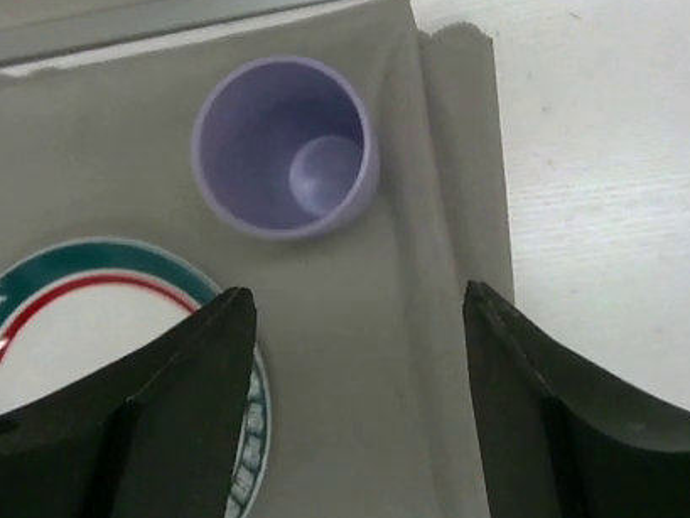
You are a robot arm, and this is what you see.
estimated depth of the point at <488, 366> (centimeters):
11.1
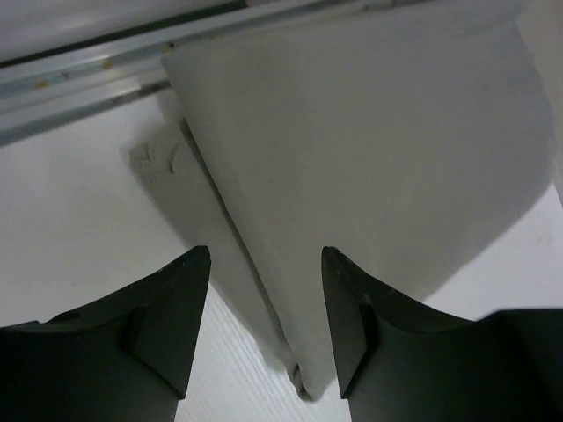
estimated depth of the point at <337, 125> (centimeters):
25.9
